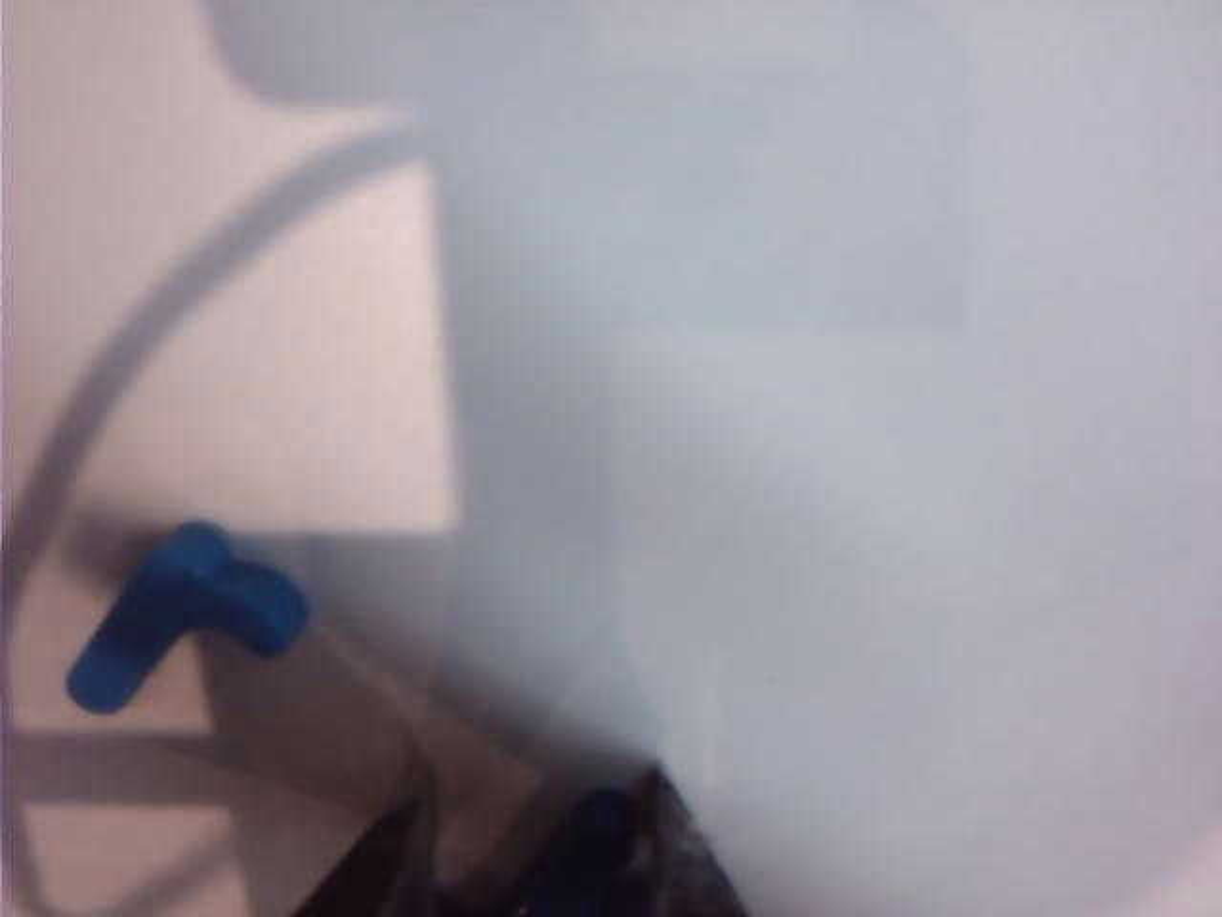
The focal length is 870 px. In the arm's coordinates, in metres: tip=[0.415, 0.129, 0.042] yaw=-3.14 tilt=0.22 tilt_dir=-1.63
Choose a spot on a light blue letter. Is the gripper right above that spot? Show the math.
Light blue letter: at (182, 612)
Going straight down, the gripper lands at: (543, 772)
Error right in the image ≈ -0.034 m
Error up in the image ≈ 0.024 m
Image right, in the arm's axes = (cos(yaw), sin(yaw)) = (cos(-3.14), sin(-3.14)) = (-1.000, -0.002)
Image up, in the arm's axes = (-sin(yaw), cos(yaw)) = (0.002, -1.000)
Move = error right * image right + error up * image up = -0.034 * (-1.000, -0.002) + 0.024 * (0.002, -1.000) = (0.034, -0.024) m
Target = tip + move = (0.415, 0.129) + (0.034, -0.024) = (0.449, 0.105) m
Distance to move = sqrt(0.034^2 + (-0.024)^2) = 0.042 m
Lined up (within 0.02 m)? 0.042 >= 0.02, so no
